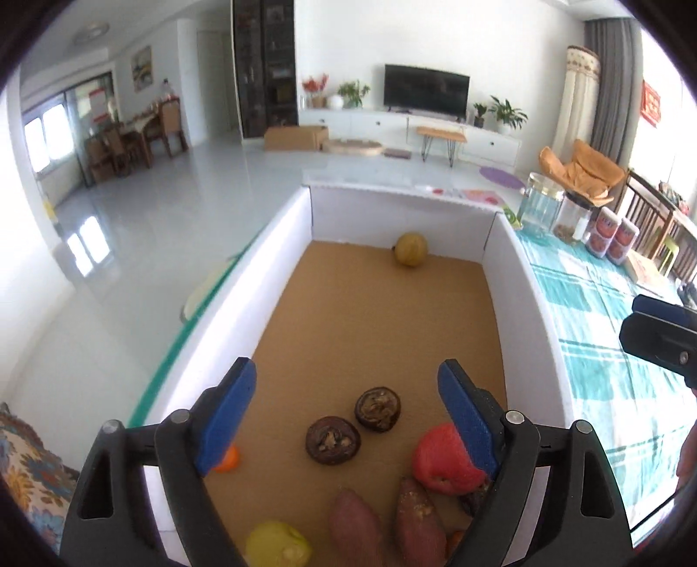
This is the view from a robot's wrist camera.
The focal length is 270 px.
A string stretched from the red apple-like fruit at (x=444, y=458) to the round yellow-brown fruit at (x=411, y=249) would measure 10.7 inches.
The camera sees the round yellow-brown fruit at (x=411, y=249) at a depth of 14.1 inches.
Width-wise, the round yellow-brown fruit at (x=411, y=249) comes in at 1.9 inches.
